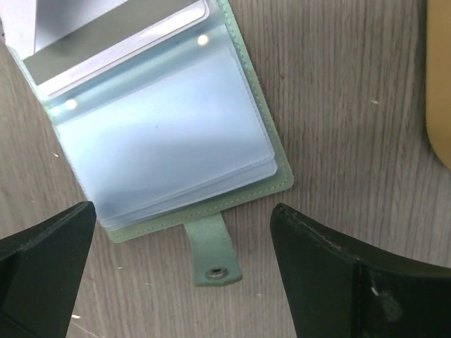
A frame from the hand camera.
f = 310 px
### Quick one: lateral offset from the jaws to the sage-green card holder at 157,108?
Left: 1.0 cm.

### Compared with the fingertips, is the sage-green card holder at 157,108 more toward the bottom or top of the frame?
Top.

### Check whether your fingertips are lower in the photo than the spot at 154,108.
Yes.

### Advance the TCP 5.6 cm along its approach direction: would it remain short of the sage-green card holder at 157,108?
No.

